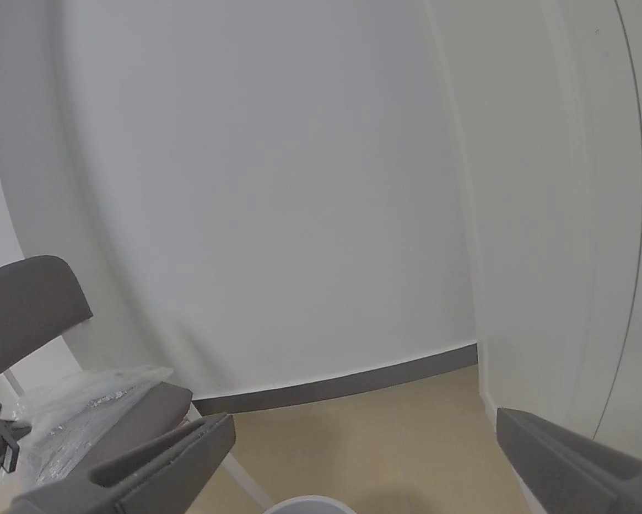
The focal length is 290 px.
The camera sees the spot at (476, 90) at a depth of 312 millimetres.
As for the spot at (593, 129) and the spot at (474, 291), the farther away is the spot at (474, 291).
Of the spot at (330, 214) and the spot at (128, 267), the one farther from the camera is the spot at (128, 267).
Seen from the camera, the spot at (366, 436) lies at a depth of 740 millimetres.
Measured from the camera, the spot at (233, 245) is 801 millimetres away.
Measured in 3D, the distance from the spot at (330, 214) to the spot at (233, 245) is 289 millimetres.
